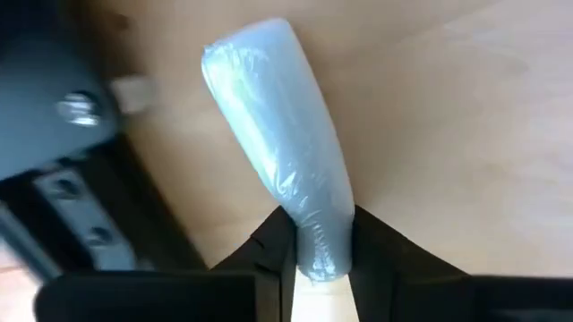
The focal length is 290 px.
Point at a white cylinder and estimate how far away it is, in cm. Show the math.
Location: (257, 72)
Edge pixels: (237, 32), (350, 258)
Size in pixels = √((350 − 237)² + (258 − 32)²) = 253 px
Physical size ≈ 7.2 cm
Distance = focal length × physical size / size in pixels = 290 × 7.2 / 253 = 8.3 cm
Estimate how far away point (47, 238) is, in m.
0.112
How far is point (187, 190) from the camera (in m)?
0.113
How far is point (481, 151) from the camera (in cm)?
8.6
